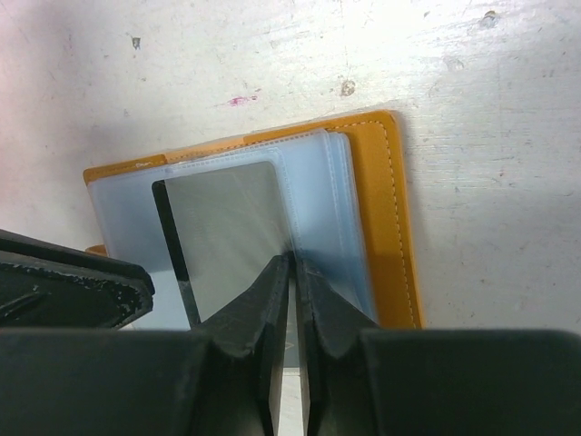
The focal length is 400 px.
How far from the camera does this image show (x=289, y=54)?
5.20 inches

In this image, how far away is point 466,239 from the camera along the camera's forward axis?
4.83 inches

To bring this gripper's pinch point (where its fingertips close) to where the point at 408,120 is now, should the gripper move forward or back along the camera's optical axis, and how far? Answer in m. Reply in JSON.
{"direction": "back", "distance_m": 0.029}

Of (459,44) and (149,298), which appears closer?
(459,44)

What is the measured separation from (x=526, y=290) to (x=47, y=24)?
0.227 metres

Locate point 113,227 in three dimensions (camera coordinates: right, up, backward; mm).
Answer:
(-84, -4, -189)

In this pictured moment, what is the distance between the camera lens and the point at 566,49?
0.315ft

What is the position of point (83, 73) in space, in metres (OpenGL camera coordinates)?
(-0.096, 0.067, -0.183)

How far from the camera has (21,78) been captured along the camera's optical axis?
207 mm

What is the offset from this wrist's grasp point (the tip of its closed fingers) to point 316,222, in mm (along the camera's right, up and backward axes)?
(9, 17, 9)

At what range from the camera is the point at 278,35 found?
0.132 meters

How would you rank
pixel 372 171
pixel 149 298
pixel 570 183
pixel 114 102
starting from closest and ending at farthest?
pixel 570 183 → pixel 372 171 → pixel 149 298 → pixel 114 102

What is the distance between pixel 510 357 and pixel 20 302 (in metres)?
0.151

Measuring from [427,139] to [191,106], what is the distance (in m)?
0.093

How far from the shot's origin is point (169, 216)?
172mm

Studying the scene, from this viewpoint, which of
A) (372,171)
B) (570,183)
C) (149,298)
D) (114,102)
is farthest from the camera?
(114,102)

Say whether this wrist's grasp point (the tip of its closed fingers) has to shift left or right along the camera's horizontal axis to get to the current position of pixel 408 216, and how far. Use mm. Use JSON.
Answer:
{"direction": "right", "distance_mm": 38}

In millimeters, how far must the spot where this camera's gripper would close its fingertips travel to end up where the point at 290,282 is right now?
6

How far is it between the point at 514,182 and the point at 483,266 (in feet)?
0.093

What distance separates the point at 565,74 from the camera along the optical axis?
0.320 feet

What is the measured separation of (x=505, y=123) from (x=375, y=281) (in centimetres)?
6.4

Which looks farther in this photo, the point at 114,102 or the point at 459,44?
the point at 114,102

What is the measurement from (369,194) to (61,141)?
169 millimetres

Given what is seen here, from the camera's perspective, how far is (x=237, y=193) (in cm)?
15.4

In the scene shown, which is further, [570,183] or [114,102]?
[114,102]

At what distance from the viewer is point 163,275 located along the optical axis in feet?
0.599

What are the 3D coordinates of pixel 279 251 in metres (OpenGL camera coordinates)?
(-0.004, -0.013, -0.152)
